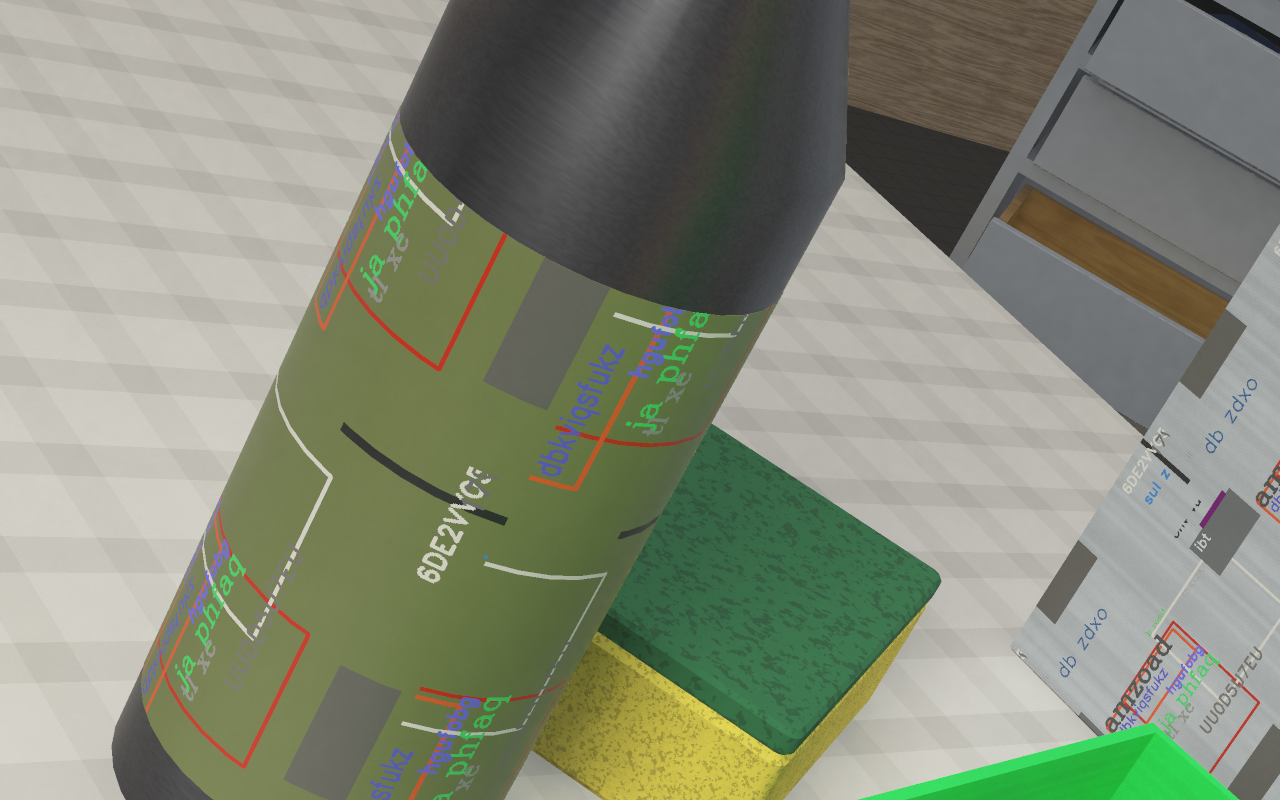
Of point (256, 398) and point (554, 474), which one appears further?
point (256, 398)

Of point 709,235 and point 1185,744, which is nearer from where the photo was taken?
point 709,235

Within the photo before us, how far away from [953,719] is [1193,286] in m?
1.758

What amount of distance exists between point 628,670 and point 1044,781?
0.088 metres

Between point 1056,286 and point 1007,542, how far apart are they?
57.02 inches

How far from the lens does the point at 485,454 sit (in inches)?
15.45

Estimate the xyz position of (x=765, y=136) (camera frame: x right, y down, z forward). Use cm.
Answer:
(1.9, -3.9, 37.7)

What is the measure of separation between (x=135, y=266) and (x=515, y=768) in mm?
218

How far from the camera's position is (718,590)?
520 millimetres

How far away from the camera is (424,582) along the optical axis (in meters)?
0.402

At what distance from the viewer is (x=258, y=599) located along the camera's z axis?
0.415 meters

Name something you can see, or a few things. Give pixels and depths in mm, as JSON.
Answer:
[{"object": "sponge", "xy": [735, 639], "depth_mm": 506}]

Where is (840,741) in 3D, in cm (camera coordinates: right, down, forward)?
(4.5, 7.7, 56.9)

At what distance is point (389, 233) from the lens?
15.47 inches

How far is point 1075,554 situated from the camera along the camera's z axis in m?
0.634

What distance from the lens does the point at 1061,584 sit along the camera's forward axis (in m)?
0.637

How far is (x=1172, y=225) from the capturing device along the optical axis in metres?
2.234

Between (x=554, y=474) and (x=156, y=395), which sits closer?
(x=554, y=474)
